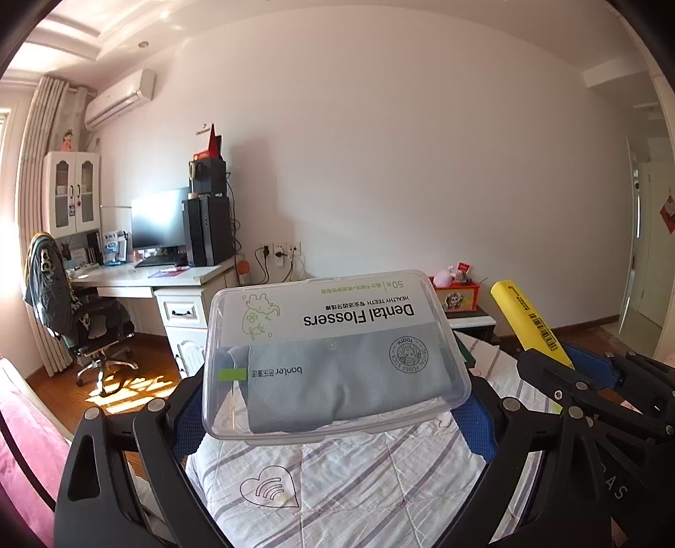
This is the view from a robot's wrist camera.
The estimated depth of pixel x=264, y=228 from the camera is 1.50m.
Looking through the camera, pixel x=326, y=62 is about 1.23m away.
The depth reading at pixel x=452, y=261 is 1.49m.
